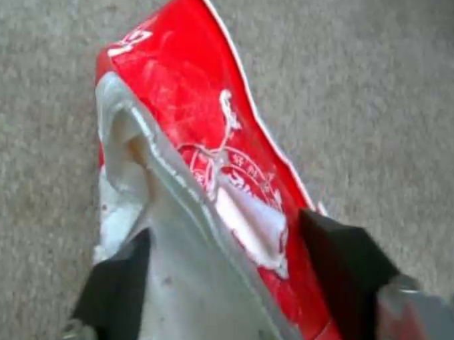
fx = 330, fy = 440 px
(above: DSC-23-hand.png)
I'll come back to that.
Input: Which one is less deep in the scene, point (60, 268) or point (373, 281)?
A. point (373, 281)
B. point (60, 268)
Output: A.
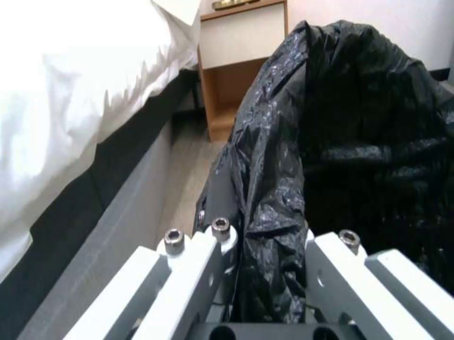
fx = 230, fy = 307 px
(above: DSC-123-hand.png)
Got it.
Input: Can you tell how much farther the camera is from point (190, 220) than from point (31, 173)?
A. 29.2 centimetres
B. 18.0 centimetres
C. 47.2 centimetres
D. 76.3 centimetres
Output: C.
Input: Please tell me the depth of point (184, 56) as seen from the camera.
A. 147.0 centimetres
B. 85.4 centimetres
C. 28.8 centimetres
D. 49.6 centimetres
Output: B.
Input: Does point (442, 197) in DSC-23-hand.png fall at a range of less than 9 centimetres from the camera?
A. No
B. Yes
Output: A.
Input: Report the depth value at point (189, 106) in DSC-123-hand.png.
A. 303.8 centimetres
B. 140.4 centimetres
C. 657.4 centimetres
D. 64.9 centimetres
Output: B.
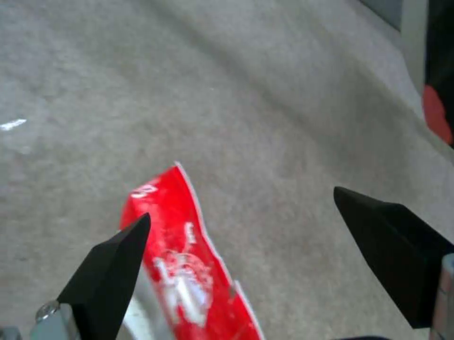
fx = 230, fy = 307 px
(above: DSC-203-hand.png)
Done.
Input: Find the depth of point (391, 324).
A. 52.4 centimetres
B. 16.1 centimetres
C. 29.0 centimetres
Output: C.
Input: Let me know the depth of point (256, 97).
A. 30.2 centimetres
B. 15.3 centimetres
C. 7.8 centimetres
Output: A.
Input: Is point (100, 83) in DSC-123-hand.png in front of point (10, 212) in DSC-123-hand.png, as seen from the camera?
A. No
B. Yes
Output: A.
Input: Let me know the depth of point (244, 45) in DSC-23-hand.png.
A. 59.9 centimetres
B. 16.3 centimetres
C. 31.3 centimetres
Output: B.
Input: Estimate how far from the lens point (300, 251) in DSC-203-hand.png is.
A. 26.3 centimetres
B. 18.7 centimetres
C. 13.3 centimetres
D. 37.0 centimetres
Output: A.
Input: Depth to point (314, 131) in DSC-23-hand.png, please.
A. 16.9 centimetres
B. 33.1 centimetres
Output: A.
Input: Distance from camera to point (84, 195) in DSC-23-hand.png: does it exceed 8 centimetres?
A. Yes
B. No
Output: A.
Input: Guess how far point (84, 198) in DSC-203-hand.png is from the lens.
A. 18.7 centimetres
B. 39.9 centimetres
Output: A.
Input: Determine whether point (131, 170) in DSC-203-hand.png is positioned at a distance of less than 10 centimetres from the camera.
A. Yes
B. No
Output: B.
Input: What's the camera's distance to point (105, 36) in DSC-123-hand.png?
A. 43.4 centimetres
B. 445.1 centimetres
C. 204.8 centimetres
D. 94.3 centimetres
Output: A.
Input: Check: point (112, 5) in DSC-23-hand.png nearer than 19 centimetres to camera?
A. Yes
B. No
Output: A.
